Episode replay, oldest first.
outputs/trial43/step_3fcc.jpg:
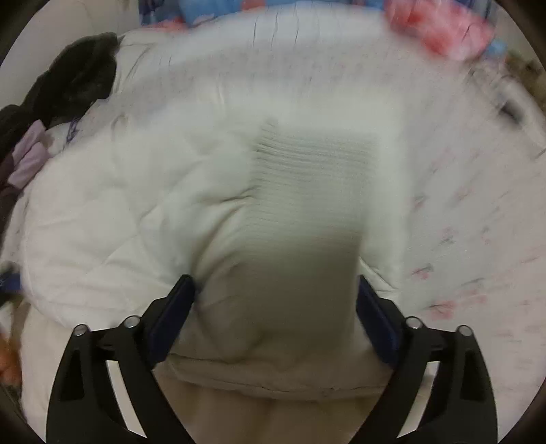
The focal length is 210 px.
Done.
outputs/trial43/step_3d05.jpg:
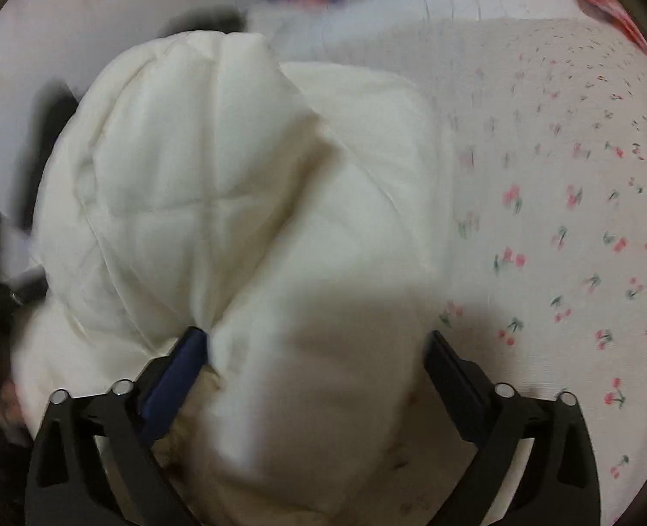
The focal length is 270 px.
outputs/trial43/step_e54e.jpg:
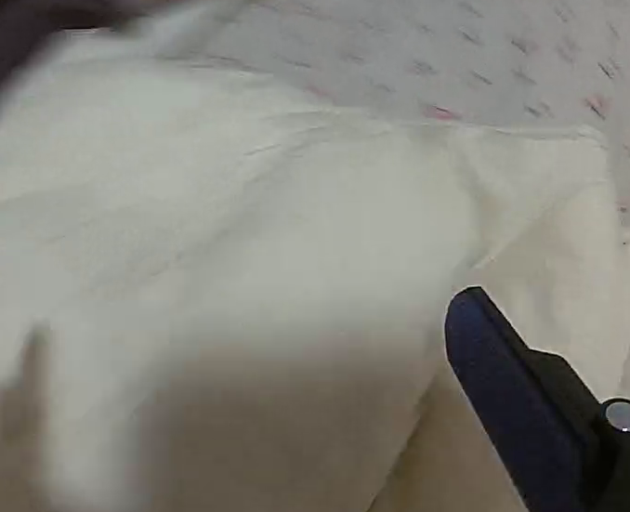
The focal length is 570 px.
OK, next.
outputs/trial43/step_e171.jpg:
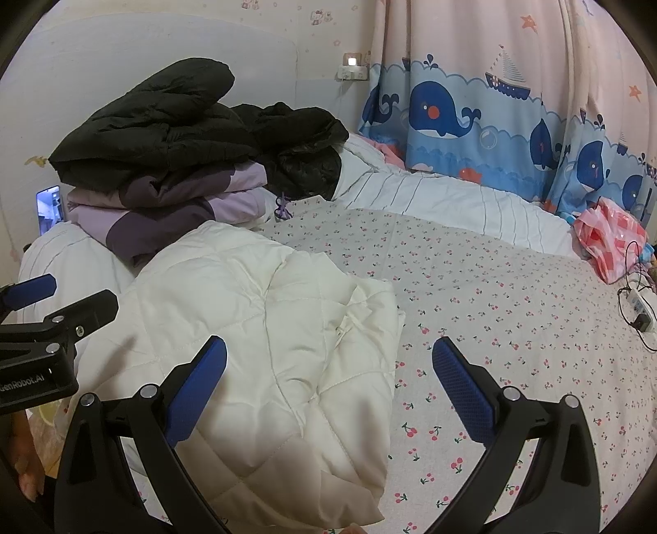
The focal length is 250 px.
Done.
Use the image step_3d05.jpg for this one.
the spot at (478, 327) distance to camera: 10.7 centimeters
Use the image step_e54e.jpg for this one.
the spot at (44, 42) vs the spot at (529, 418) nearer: the spot at (529, 418)
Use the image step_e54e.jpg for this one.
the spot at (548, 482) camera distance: 8.1 centimeters
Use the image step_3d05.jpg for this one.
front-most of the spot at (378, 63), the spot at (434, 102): the spot at (434, 102)
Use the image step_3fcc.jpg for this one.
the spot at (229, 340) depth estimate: 9.8 centimeters
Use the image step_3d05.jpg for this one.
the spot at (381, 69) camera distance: 28.2 centimeters
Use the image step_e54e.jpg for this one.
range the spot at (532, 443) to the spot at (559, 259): 12.1 centimeters
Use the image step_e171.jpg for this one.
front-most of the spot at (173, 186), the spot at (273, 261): the spot at (273, 261)
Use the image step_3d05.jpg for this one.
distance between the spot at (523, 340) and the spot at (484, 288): 3.3 centimeters
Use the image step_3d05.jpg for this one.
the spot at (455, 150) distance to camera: 15.0 centimeters
